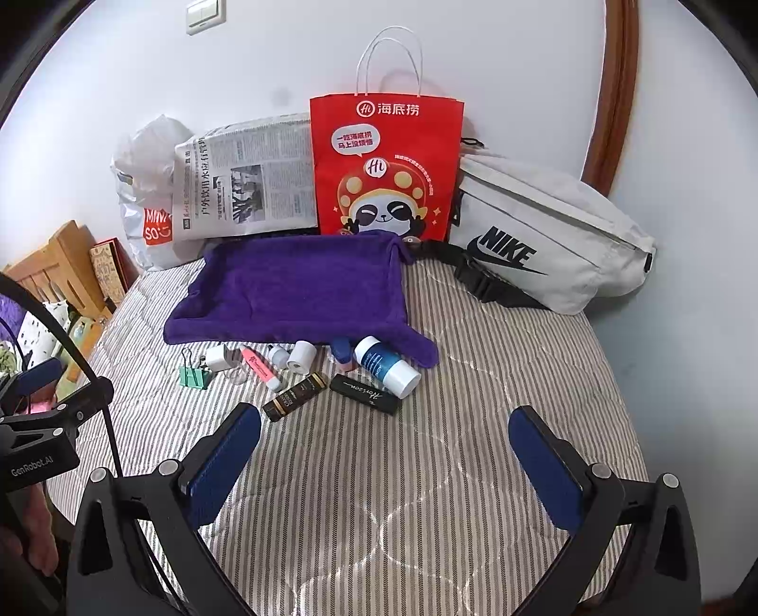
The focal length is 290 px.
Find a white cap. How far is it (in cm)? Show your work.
Location: (407, 381)
Edge pixels: (388, 369), (413, 389)
Size in the image = sqrt((413 - 388)**2 + (389 - 369)**2) = 32 px
True size ~ 3.4 cm
Depth = focal length * true size / size in the image = 290 * 3.4 / 32 = 30.8 cm
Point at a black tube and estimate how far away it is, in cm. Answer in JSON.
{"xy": [363, 393], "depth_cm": 31.5}
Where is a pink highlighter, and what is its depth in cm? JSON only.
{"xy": [259, 367], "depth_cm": 32.9}
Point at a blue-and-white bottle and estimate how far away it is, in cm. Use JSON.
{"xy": [386, 366], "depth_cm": 31.1}
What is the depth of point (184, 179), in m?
0.38
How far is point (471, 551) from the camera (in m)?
0.20
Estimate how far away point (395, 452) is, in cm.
27.8
